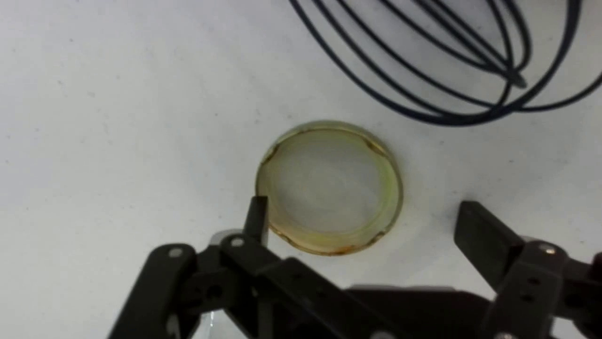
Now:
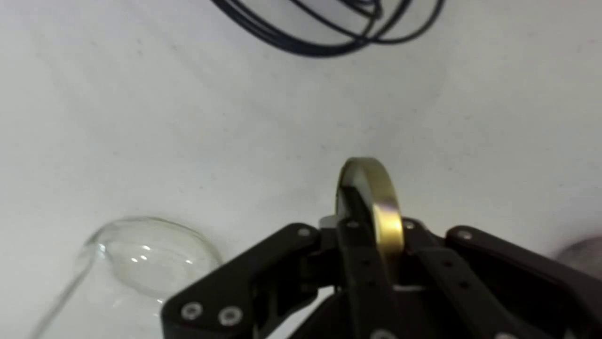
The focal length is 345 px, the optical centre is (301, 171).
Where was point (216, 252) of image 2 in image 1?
hidden
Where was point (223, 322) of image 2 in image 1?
on the gripper
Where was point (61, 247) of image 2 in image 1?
hidden
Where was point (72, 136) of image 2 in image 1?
[183, 201]
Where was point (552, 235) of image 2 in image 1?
out of view
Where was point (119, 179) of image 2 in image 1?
hidden
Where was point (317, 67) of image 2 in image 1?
[434, 136]
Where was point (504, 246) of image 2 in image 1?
on the gripper
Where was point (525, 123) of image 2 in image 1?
out of view
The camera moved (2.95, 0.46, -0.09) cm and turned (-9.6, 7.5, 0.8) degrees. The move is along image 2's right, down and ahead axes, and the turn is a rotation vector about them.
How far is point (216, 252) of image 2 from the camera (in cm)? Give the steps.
Match in image 1: hidden, so can't triangulate
Estimated depth ≈ 21.8 cm
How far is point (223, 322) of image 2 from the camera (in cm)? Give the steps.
Match in image 1: it moves with the camera, so can't triangulate
Estimated depth ≈ 8.3 cm
